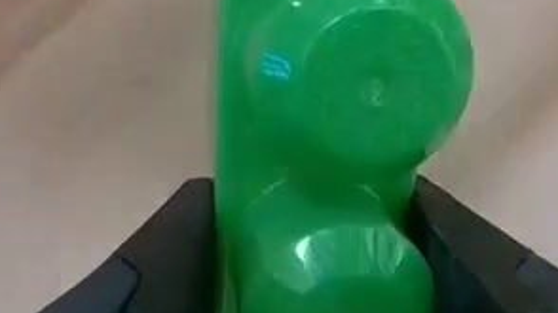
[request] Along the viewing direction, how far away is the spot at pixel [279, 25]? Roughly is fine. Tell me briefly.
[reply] Roughly 3 inches.
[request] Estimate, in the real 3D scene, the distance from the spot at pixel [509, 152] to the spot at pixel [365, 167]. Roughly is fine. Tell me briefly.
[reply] Around 4 inches.
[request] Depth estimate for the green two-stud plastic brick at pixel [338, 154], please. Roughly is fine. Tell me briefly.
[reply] Close to 3 inches.
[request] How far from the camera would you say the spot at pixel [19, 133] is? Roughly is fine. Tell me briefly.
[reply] The spot at pixel [19, 133] sits about 5 inches away.
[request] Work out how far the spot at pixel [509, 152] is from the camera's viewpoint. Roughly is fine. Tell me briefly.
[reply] It's about 6 inches away.
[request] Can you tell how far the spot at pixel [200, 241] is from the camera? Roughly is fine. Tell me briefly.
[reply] 3 inches from the camera.
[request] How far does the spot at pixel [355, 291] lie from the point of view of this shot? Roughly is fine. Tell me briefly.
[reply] Around 3 inches.
